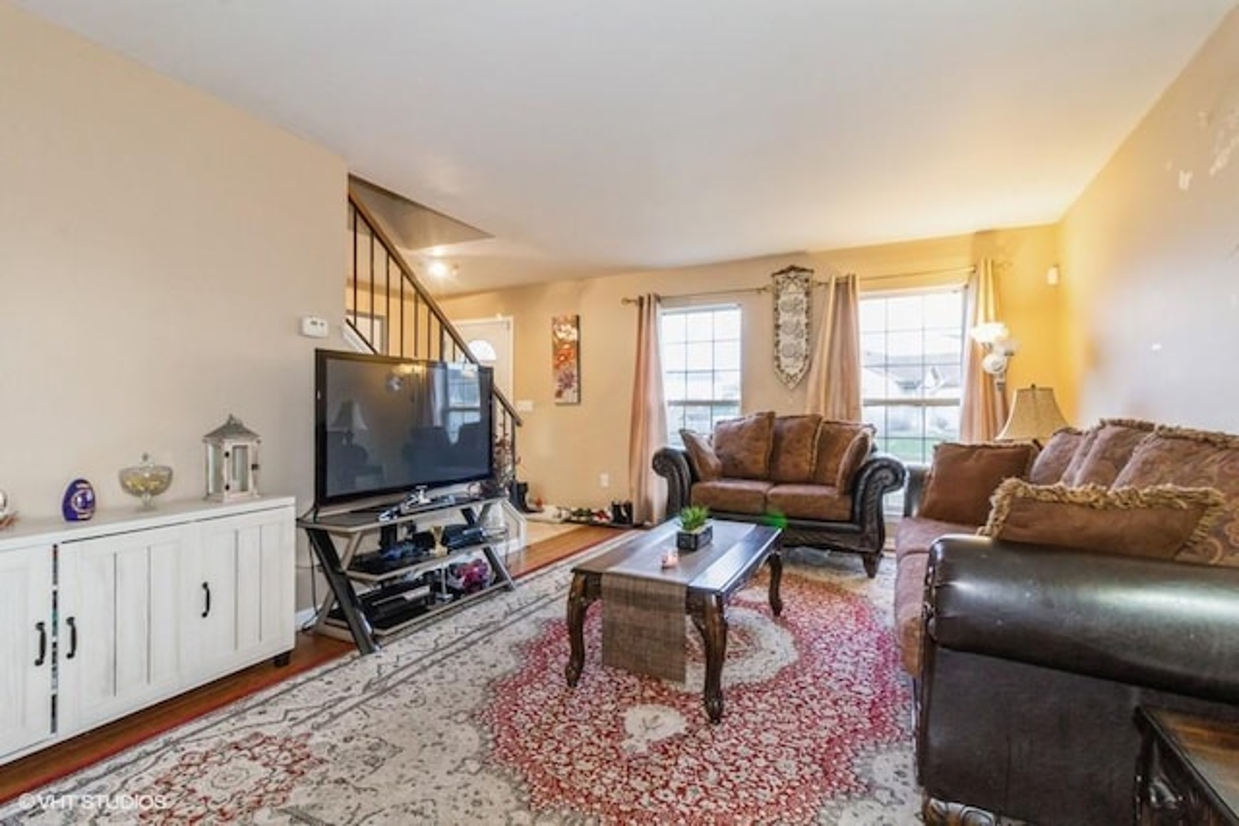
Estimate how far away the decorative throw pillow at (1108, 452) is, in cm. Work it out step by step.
Opposite edges: (1061, 481), (1154, 424)
Physical size ≈ 41.0 cm
Apparent size = √((1154 - 1061)² + (481 - 424)²) = 109 px
Focal length ≈ 580 px
Distance from the camera = focal length · physical size / apparent size = 580 · 41.0 / 109 = 218.2 cm
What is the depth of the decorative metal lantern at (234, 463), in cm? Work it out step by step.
Opposite edges: (229, 413), (234, 500)
Physical size ≈ 36.6 cm
Apparent size = √((234 - 229)² + (500 - 413)²) = 87 px
Distance from the camera = focal length · physical size / apparent size = 580 · 36.6 / 87 = 244.0 cm
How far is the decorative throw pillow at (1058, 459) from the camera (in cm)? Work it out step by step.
Opposite edges: (1070, 427), (1039, 484)
Physical size ≈ 30.7 cm
Apparent size = √((1070 - 1039)² + (484 - 427)²) = 65 px
Distance from the camera = focal length · physical size / apparent size = 580 · 30.7 / 65 = 273.9 cm
